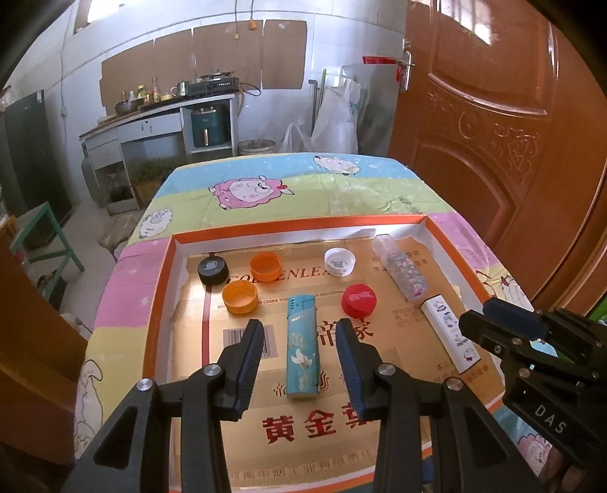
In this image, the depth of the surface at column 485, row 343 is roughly 10.4 cm.
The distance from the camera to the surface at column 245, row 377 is 7.9 cm.
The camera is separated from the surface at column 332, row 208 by 31.6 cm.
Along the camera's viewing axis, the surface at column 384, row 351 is 16.9 cm out.
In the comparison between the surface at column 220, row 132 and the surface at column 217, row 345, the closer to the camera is the surface at column 217, row 345.
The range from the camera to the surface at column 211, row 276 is 20.3 cm.
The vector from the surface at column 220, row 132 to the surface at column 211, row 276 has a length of 150.0 cm.
